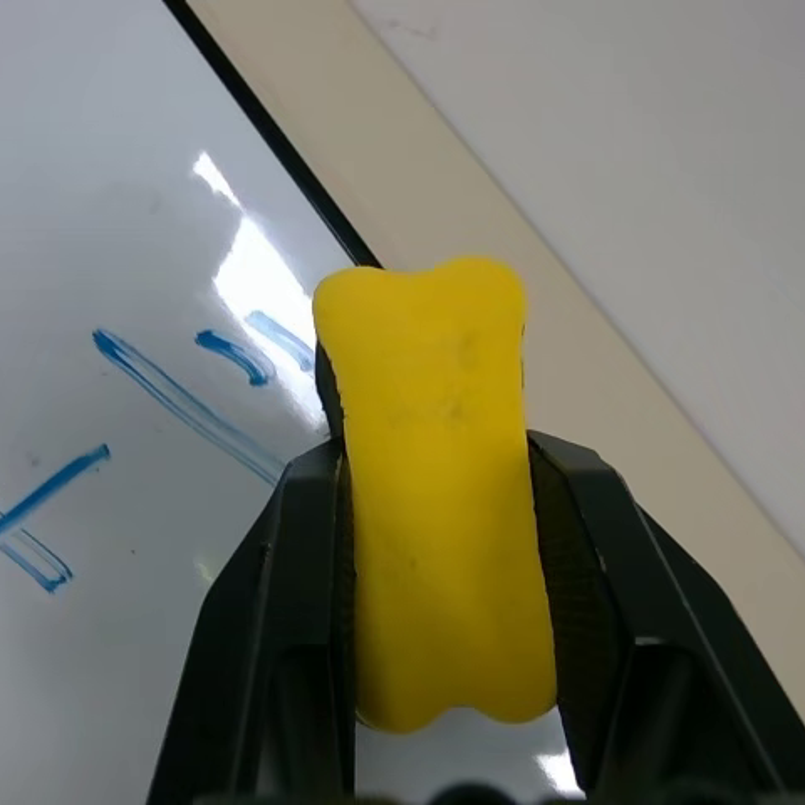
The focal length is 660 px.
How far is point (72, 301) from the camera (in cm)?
14.2
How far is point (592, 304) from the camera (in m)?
0.16
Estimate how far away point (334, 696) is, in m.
0.06
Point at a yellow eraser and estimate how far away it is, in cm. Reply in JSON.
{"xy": [453, 628], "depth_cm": 8.1}
